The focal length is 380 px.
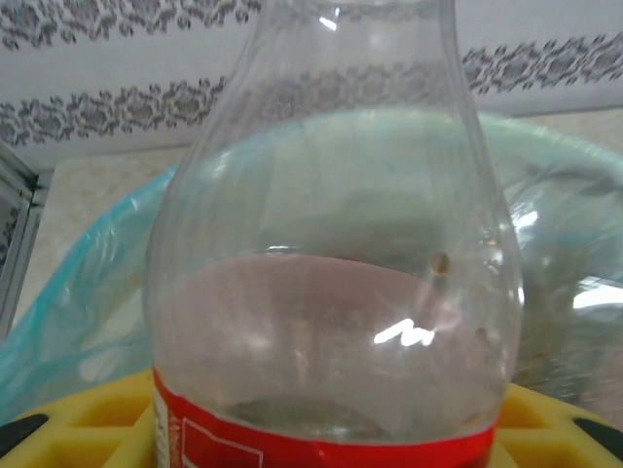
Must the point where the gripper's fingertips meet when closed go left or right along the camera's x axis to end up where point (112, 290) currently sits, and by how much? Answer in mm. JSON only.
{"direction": "left", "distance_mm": 71}

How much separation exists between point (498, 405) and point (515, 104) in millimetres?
576

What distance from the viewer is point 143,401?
0.233 ft

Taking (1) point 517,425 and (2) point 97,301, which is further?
(2) point 97,301

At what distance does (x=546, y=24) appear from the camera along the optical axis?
43.1 cm

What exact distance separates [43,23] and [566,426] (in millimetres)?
496

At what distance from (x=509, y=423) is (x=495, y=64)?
517 millimetres

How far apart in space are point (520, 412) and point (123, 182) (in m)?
0.544

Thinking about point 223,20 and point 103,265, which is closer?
point 103,265

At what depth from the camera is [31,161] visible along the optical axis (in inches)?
21.10

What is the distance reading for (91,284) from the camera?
0.130 metres

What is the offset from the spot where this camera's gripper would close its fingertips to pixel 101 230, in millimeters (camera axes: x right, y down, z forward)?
(-75, -37, 46)

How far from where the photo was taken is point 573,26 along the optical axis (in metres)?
0.436

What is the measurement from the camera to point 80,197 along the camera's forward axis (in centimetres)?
51.1

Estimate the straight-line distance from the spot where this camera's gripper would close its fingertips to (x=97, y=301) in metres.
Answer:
0.083

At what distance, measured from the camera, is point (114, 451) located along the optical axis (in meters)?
0.057

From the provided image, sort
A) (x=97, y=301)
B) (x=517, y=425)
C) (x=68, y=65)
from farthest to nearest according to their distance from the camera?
(x=68, y=65)
(x=97, y=301)
(x=517, y=425)

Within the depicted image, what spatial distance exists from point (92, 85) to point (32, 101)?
80mm

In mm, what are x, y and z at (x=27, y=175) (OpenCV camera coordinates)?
(-400, -88, 547)

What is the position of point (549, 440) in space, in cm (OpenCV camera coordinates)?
(3.7, 3.1, 5.8)

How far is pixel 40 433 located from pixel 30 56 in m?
0.479

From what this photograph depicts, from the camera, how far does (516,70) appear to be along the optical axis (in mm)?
484

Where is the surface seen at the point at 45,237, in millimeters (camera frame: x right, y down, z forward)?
(-332, 0, 485)

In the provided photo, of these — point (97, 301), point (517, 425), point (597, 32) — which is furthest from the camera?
point (597, 32)

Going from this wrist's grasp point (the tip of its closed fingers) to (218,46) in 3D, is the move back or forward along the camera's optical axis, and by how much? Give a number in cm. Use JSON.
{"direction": "forward", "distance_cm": 32.2}

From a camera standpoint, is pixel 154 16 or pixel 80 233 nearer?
pixel 154 16

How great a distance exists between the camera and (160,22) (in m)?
0.386
